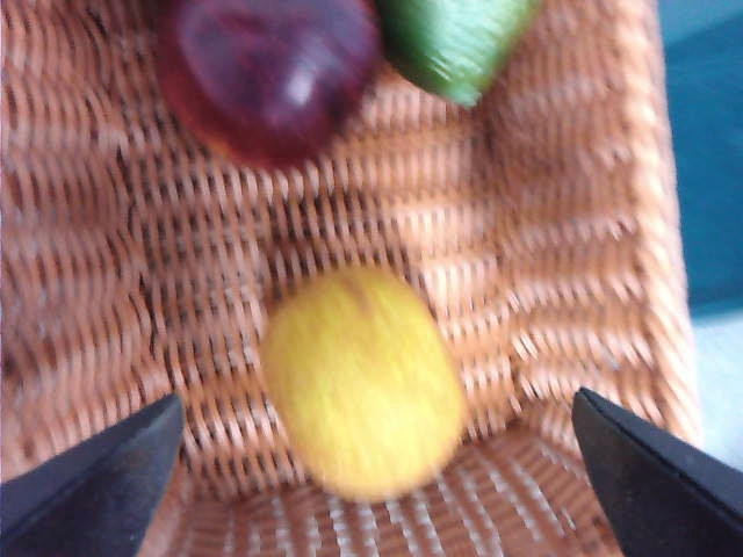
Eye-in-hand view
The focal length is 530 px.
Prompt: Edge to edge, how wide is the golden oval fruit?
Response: 5.4 cm

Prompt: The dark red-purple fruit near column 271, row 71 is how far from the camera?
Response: 13.0 cm

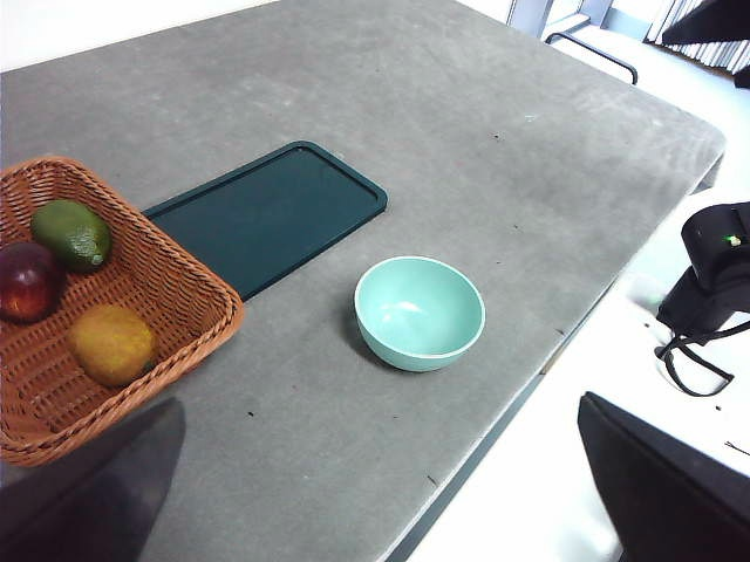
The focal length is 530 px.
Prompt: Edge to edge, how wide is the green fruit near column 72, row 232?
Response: 5.0 cm

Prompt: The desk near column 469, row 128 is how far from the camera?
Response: 79.8 cm

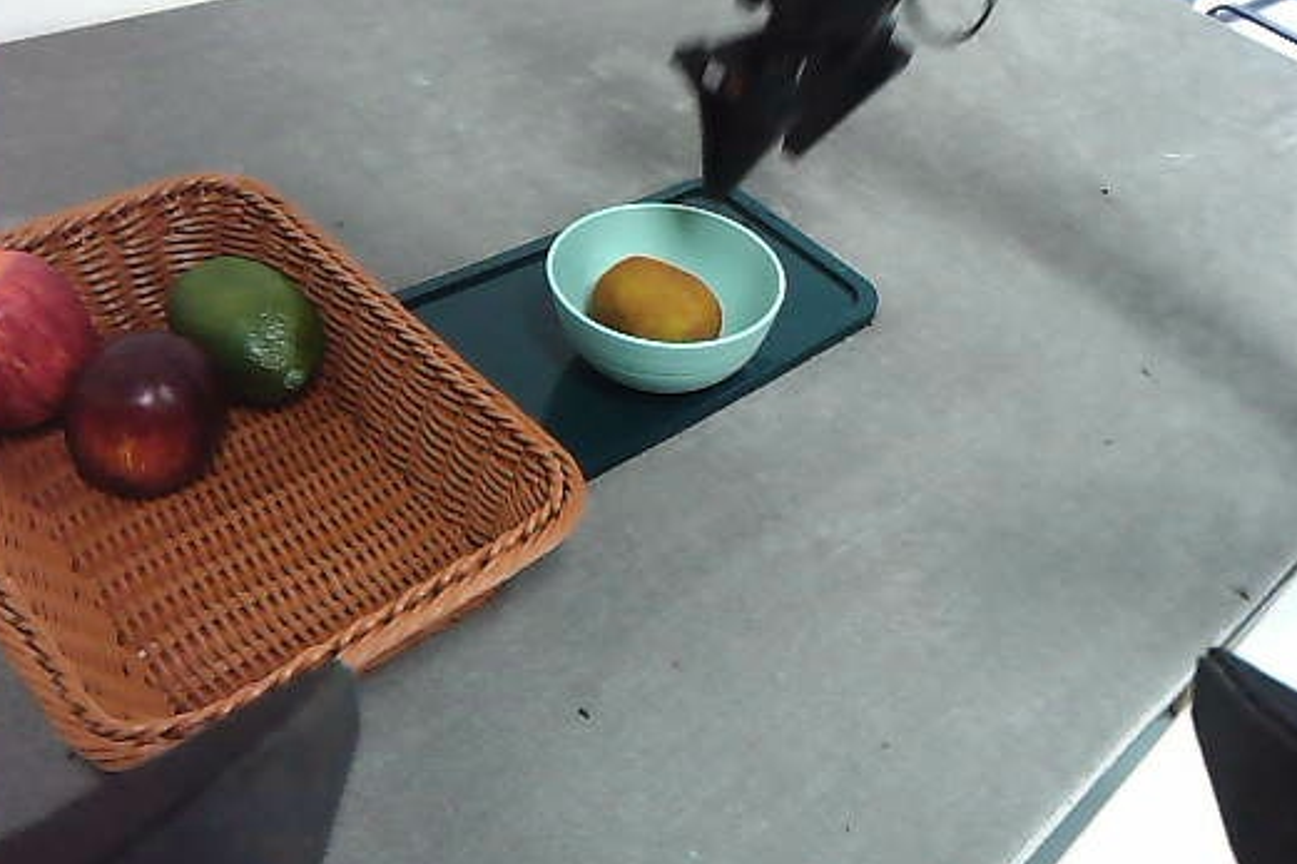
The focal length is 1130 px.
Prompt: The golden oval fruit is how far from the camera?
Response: 57.1 cm

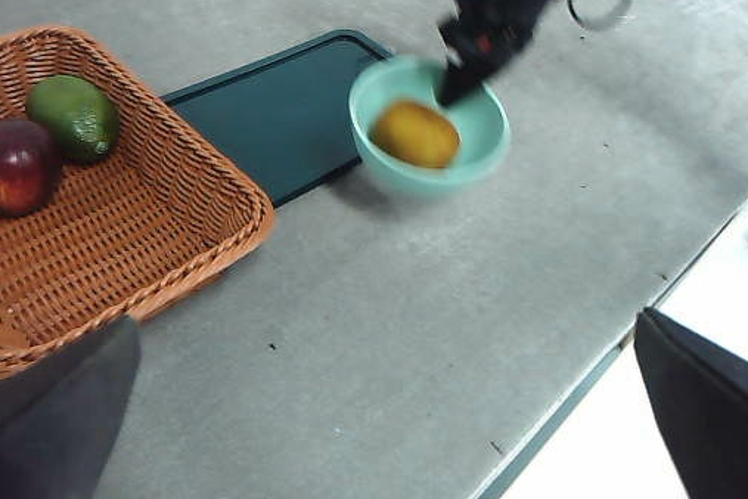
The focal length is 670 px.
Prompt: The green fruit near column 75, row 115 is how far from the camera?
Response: 49.4 cm

